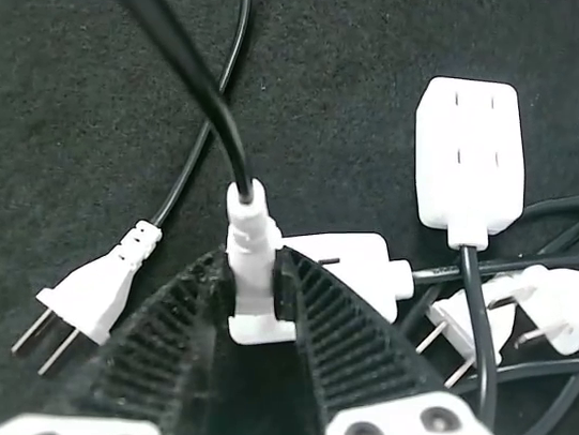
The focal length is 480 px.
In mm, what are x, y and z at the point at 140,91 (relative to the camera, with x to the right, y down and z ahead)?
(-53, -45, 173)

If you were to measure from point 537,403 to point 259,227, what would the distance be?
0.346 ft

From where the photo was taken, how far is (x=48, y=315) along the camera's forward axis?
152mm

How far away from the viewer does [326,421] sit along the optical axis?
0.08m

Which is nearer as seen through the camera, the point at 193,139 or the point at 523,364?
the point at 523,364

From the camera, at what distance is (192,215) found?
162 mm

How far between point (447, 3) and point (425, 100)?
0.170 ft

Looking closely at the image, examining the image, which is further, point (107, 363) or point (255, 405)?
point (255, 405)

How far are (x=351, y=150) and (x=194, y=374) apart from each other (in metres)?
0.10

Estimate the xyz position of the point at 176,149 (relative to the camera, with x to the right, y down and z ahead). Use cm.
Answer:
(-3.9, -2.4, 16.8)

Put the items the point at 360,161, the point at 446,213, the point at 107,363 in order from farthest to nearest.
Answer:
1. the point at 360,161
2. the point at 446,213
3. the point at 107,363

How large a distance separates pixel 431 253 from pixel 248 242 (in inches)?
2.85

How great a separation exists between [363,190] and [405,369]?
0.09m

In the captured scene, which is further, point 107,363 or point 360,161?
point 360,161

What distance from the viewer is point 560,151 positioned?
6.74 inches

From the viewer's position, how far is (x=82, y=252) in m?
0.16

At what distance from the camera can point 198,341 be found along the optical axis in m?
0.10

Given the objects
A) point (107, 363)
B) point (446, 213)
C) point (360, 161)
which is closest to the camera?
point (107, 363)

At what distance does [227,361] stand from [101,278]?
45 millimetres

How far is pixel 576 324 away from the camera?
13.4 cm

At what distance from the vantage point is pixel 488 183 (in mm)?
145

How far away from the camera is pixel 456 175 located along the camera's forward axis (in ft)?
0.48

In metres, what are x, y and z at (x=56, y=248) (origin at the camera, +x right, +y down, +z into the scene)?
(-0.075, 0.010, 0.158)
